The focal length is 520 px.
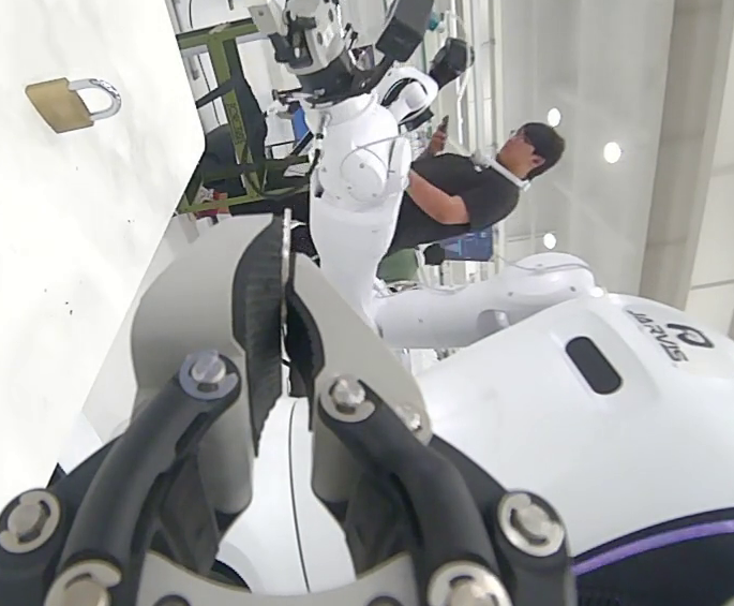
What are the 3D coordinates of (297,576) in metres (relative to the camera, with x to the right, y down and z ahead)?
(-0.055, 0.216, 0.414)

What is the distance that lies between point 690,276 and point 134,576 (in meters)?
5.130

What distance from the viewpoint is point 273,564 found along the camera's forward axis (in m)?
0.414

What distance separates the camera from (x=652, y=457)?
15.10 inches

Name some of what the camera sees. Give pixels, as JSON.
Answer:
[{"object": "key", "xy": [285, 231]}]

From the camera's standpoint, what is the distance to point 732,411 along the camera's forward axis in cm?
39.2

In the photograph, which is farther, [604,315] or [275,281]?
[604,315]

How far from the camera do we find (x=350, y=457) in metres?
0.087

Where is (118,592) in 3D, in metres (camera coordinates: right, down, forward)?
(-0.030, 0.035, 0.060)

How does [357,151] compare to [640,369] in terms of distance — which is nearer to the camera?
[640,369]

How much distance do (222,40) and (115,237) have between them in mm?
1570

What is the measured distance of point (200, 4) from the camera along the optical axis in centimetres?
323.5

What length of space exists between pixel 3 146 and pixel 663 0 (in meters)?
4.830

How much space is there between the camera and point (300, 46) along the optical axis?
0.437m

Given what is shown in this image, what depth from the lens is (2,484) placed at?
0.903 ft

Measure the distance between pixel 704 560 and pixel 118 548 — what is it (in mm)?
420

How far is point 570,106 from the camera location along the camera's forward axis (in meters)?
5.232

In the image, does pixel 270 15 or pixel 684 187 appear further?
pixel 684 187
